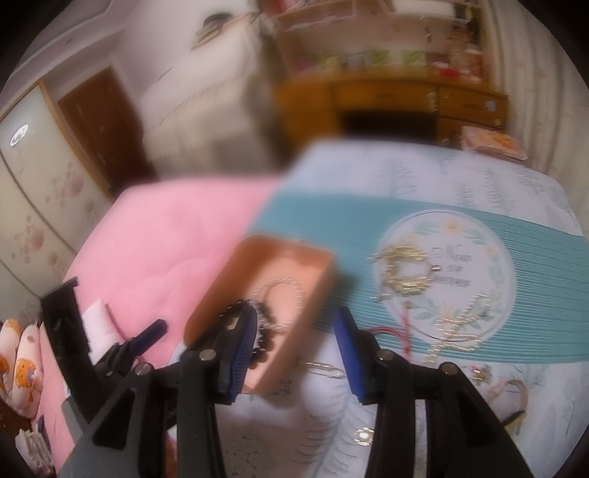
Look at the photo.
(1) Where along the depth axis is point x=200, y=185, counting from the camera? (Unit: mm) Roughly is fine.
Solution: 861 mm
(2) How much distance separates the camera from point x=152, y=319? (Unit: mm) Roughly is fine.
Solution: 500 mm
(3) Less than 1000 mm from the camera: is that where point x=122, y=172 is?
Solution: no
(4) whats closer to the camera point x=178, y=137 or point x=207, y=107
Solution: point x=207, y=107
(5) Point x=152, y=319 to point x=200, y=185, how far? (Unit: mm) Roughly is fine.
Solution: 589 mm
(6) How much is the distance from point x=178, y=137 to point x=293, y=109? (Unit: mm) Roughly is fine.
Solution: 986 mm
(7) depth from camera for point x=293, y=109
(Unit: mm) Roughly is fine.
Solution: 1025 mm
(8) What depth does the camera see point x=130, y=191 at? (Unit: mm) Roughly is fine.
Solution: 1292 mm
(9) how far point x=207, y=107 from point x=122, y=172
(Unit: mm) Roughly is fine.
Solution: 2031 mm
